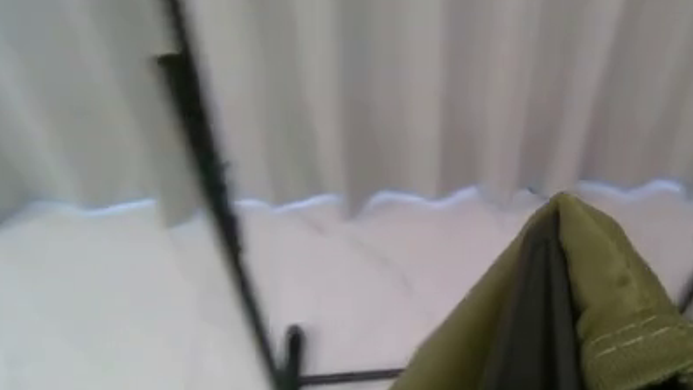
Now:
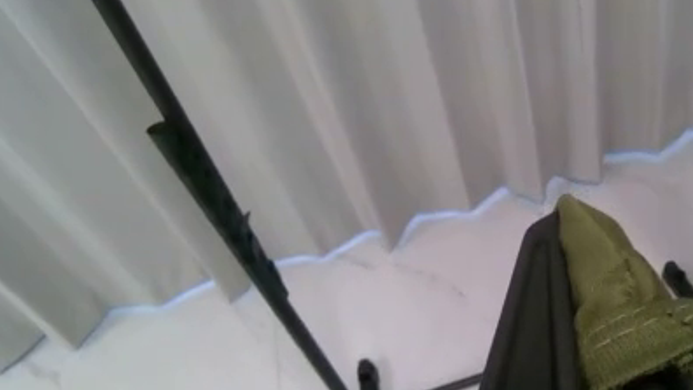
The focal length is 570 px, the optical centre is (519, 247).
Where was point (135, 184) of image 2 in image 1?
[100, 84]
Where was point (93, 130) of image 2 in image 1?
[69, 16]
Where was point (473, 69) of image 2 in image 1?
[479, 68]
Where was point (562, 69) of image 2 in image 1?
[563, 93]
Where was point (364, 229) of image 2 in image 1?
[326, 192]
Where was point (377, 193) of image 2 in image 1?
[350, 160]
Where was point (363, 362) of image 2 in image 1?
[293, 327]
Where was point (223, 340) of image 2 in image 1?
[150, 266]
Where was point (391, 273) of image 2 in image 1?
[342, 243]
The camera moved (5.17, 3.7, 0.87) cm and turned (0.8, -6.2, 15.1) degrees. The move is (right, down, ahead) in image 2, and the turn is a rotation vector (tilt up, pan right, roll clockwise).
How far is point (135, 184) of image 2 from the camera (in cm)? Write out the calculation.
Same point in image 1: (100, 84)
Lens distortion: too large to triangulate
Estimated depth ≈ 117.9 cm
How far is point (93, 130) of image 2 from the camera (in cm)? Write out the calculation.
Same point in image 1: (69, 16)
Lens distortion: too large to triangulate
Estimated depth ≈ 110.4 cm
